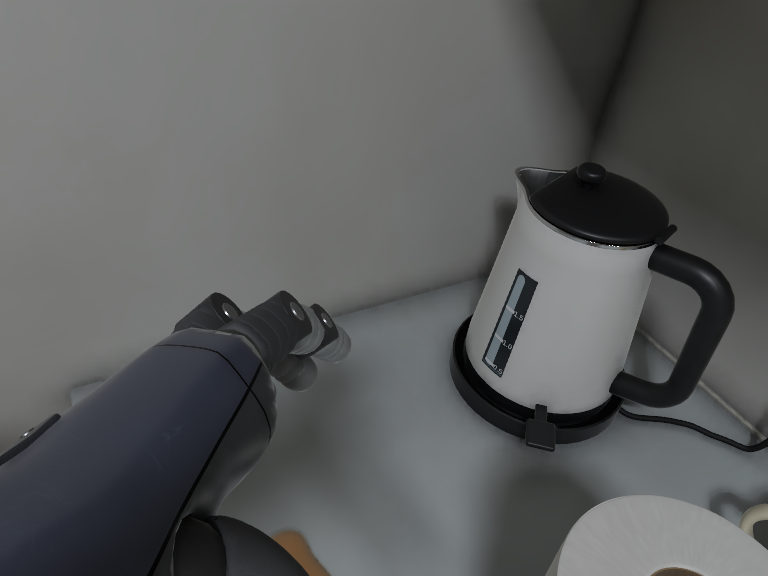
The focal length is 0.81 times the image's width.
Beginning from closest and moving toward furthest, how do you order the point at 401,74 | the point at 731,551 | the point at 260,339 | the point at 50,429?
1. the point at 50,429
2. the point at 260,339
3. the point at 731,551
4. the point at 401,74

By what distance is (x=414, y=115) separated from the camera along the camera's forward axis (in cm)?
58.9

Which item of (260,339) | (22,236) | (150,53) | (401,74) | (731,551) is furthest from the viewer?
(401,74)

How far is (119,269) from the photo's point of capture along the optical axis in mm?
540

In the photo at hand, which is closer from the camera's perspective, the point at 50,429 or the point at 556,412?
the point at 50,429

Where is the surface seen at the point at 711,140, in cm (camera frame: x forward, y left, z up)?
(60.3, -31.6, 14.2)

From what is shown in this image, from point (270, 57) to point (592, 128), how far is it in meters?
0.40

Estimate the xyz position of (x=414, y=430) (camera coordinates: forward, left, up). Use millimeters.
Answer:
(593, -29, -135)

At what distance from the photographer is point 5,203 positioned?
461 millimetres

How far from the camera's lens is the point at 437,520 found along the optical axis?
0.52m

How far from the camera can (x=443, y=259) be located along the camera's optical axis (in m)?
0.74

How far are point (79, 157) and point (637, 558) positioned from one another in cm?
44.5

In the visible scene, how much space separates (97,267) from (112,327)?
70 millimetres

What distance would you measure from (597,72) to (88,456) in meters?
0.69

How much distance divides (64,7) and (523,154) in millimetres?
463

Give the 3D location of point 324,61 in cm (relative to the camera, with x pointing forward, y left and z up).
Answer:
(51.2, 4.9, 18.6)

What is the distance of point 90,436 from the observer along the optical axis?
0.308 feet

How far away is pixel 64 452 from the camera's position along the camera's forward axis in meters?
0.09

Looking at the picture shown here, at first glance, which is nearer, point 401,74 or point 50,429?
point 50,429

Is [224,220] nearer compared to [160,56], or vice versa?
[160,56]

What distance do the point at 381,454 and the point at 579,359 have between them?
0.20 m

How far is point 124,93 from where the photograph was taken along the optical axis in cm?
45.4

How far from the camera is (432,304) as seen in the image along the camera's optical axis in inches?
29.04
